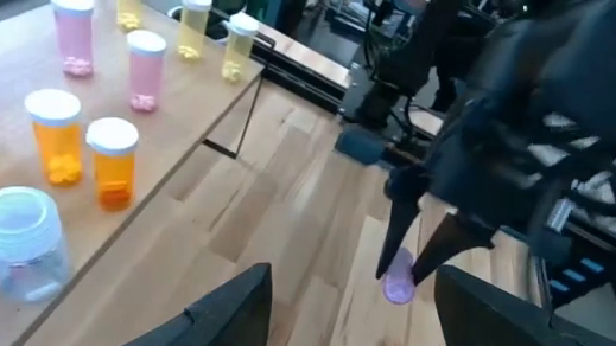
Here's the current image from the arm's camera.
the white cap near (112, 132) depth from viewpoint - 226mm
the pink bottle near (146, 42) length estimate - 64mm
